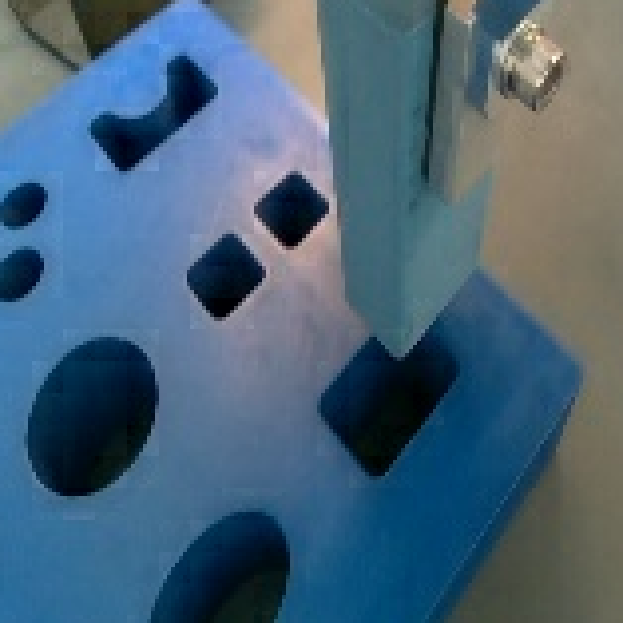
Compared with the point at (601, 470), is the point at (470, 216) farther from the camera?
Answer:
No.
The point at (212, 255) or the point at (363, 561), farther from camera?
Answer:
The point at (212, 255).
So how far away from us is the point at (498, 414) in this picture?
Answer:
19.9 centimeters.
